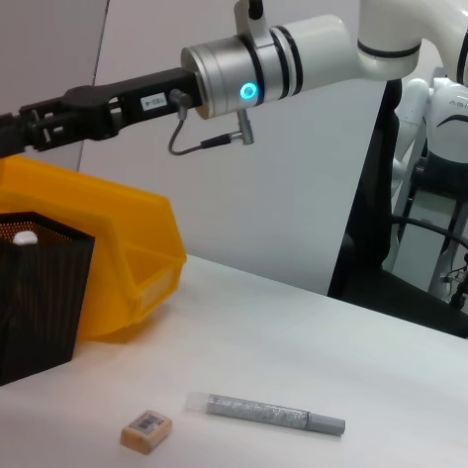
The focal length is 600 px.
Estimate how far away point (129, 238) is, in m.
0.65
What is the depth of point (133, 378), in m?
0.50
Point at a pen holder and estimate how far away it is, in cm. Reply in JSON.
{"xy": [35, 291], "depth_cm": 44.4}
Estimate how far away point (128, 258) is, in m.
0.64
